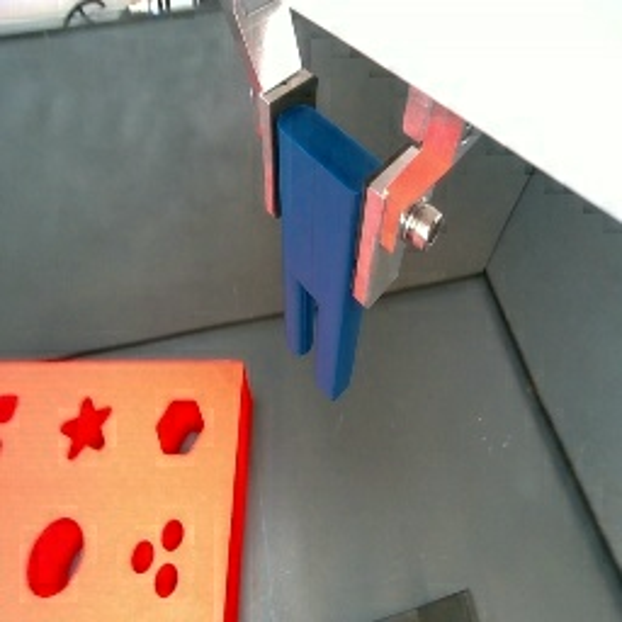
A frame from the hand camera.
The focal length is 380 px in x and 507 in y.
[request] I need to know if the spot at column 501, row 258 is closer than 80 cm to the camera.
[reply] yes
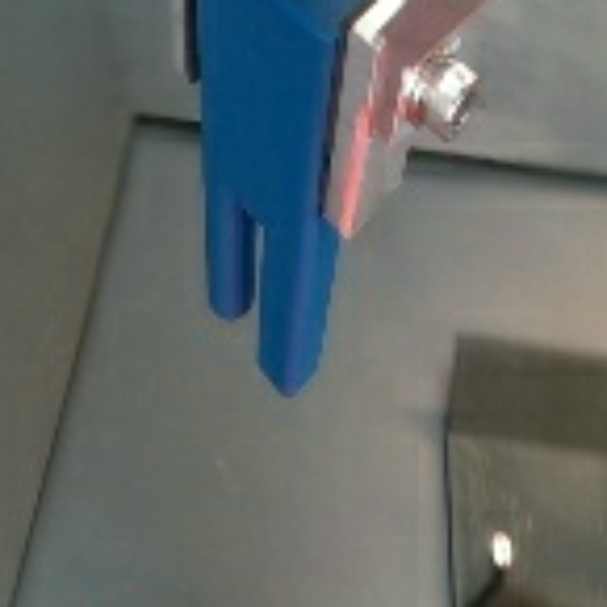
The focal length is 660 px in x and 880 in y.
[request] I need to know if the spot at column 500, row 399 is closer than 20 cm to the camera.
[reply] no
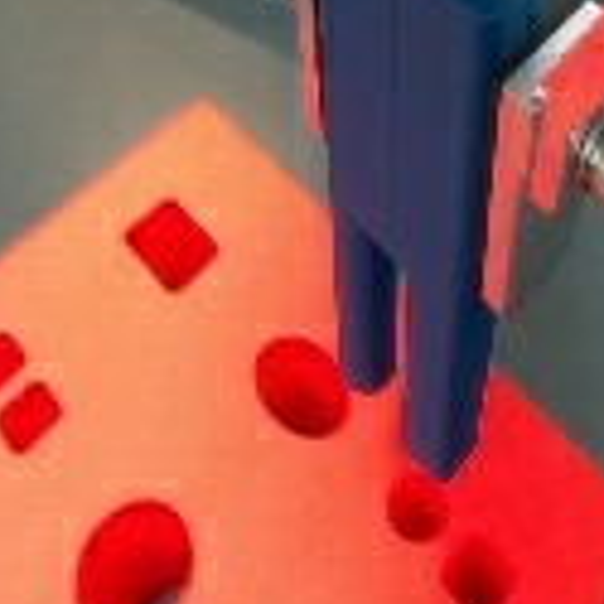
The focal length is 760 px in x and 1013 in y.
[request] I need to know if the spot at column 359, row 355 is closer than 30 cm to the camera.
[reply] yes
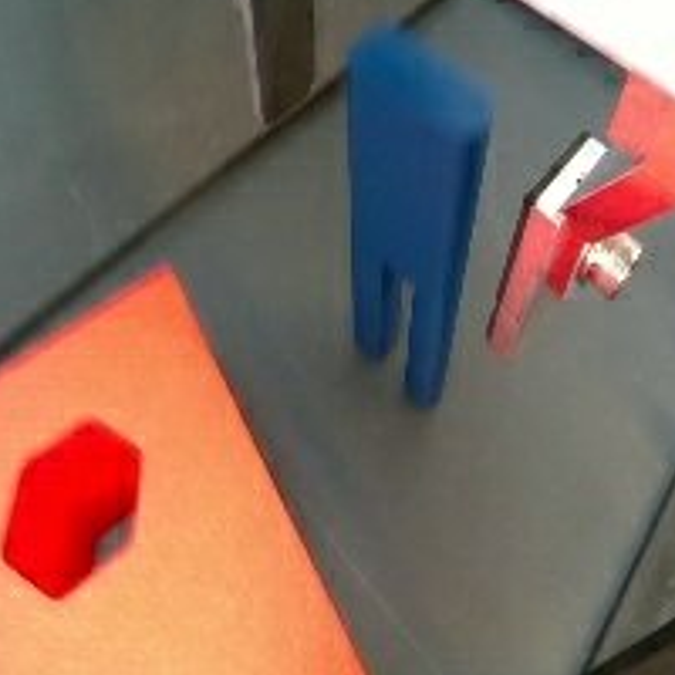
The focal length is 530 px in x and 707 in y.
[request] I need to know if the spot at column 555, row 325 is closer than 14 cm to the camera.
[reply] no
